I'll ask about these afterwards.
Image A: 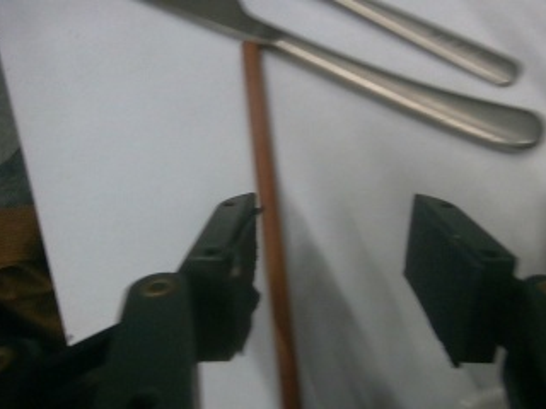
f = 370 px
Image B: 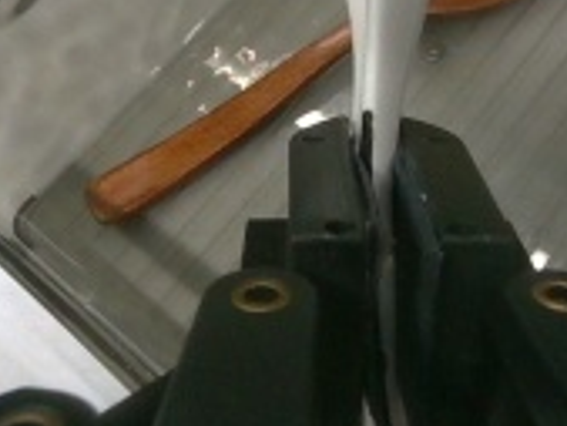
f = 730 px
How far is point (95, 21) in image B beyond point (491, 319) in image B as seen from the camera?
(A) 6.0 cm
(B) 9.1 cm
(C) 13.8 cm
C
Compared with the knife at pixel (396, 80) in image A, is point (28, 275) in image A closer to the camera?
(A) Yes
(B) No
B
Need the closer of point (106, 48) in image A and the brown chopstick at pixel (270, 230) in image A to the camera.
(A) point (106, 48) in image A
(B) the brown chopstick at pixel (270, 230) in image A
B
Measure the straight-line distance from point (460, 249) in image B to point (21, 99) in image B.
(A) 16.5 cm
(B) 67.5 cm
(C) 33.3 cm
A
